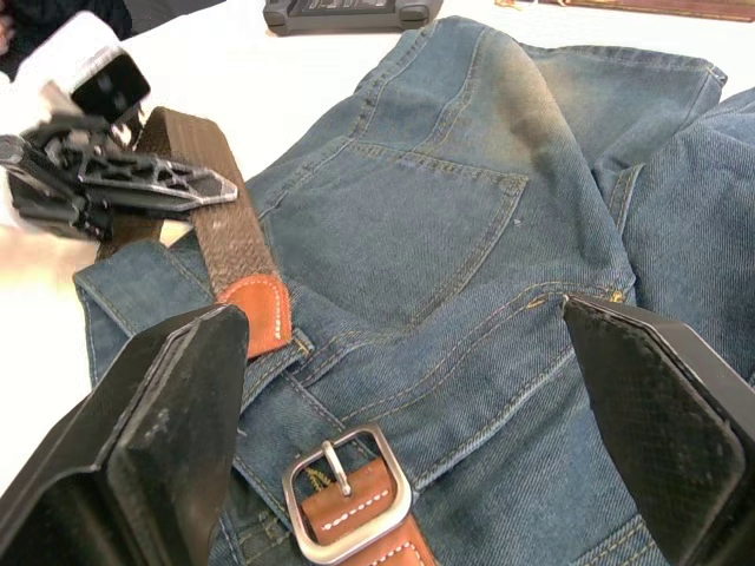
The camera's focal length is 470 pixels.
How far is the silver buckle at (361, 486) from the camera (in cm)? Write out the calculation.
Real span ~ 4.5 cm
Edges: (293, 523), (399, 467)
Span in pixels = sqrt((399 - 293)**2 + (523 - 467)**2) = 120 px
Depth = focal length * real span / span in pixels = 470 * 4.5 / 120 = 17.6 cm
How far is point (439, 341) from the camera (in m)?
0.232
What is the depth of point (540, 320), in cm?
22.9
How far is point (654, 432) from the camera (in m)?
0.071
